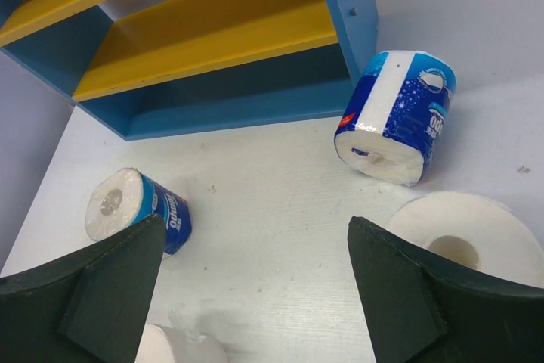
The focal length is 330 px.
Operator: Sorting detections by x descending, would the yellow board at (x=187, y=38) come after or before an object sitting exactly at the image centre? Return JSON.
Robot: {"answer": "after"}
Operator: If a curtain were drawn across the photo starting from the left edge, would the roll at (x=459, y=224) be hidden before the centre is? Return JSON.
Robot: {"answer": "no"}
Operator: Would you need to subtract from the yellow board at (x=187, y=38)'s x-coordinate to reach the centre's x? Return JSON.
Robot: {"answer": "no"}
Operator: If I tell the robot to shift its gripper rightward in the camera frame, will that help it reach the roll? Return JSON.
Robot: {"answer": "yes"}
